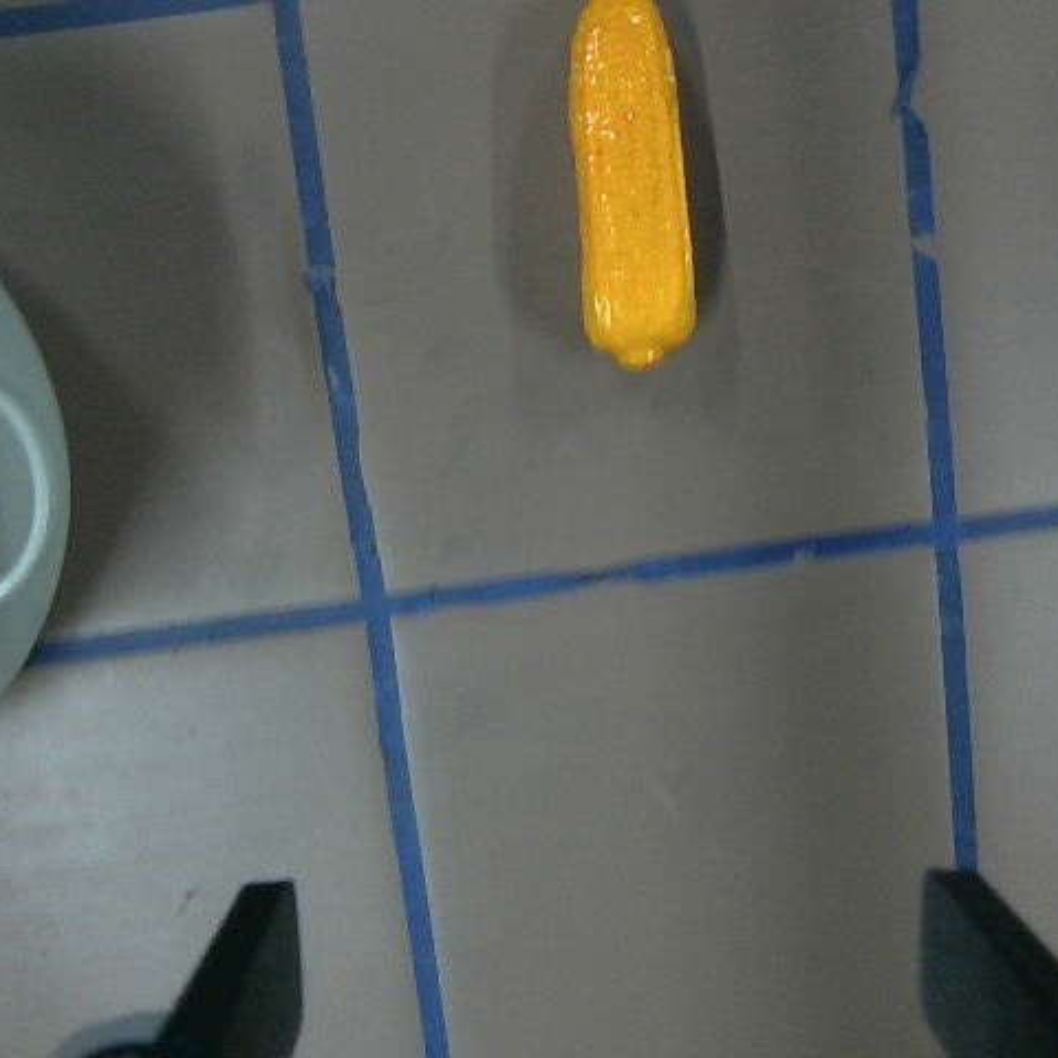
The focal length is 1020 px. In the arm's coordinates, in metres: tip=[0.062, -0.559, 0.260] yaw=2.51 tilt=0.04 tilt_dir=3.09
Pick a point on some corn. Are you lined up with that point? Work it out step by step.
Corn: at (638, 254)
Going straight down, the gripper lands at: (539, 627)
Error right in the picture ≈ 0.036 m
Error up in the picture ≈ 0.140 m
Picture right, in the arm's axes = (cos(yaw), sin(yaw)) = (cos(2.51), sin(2.51)) = (-0.807, 0.590)
Picture up, in the arm's axes = (-sin(yaw), cos(yaw)) = (-0.590, -0.807)
Move = error right · picture right + error up · picture up = 0.036 · (-0.807, 0.590) + 0.140 · (-0.590, -0.807) = (-0.112, -0.092) m
Goal = tip + move = (0.062, -0.559) + (-0.112, -0.092) = (-0.050, -0.651) m
Length of the move = √((-0.112)² + (-0.092)²) = 0.145 m
Lined up (within 0.02 m)? 0.145 ≥ 0.02, so no
